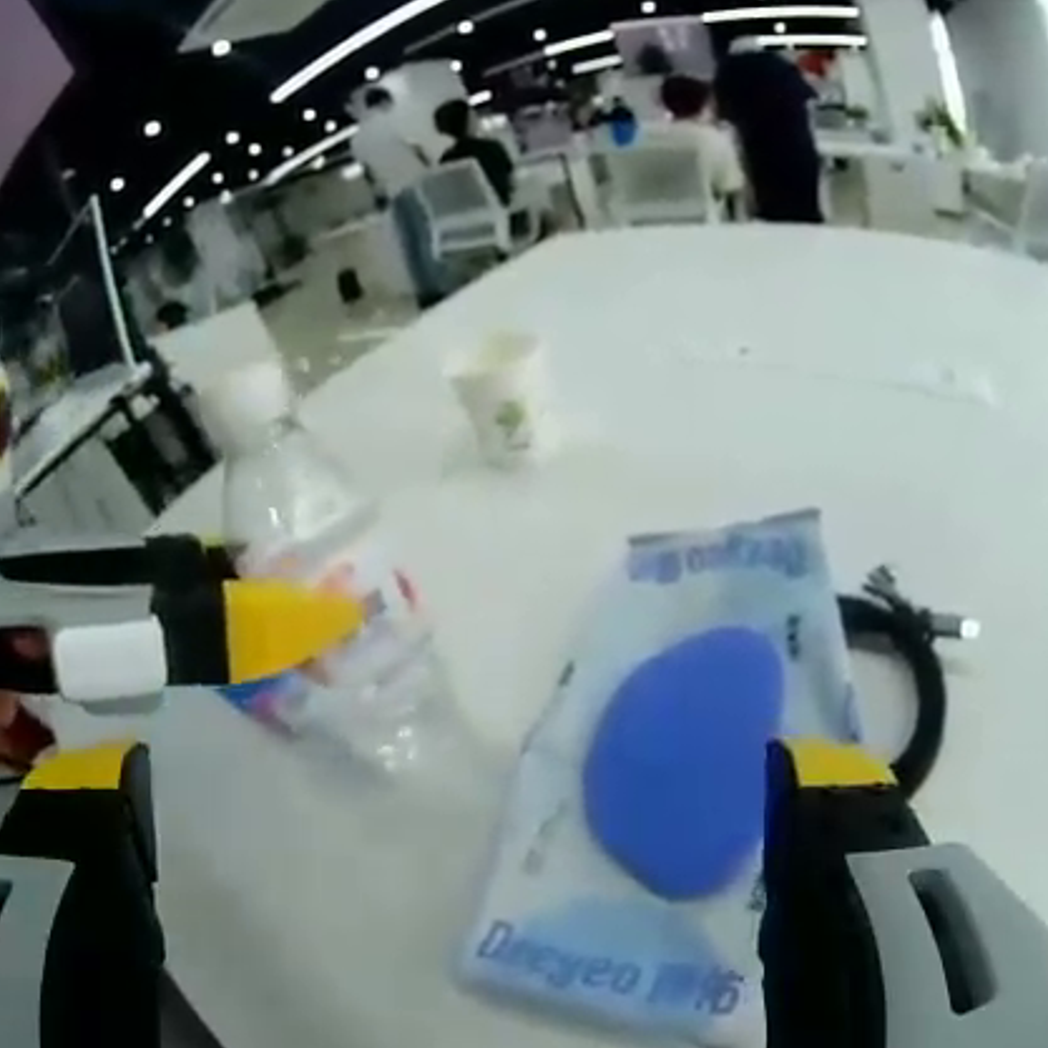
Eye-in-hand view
1. Which of the two, the bottle or the small cup, is further from the camera?
A: the bottle B: the small cup
B
2. Let's figure out how wide the small cup is.
A: 206 mm B: 58 mm C: 109 mm D: 30 mm
B
3. Length of the small cup?
A: 48 mm B: 24 mm C: 12 mm D: 96 mm
D
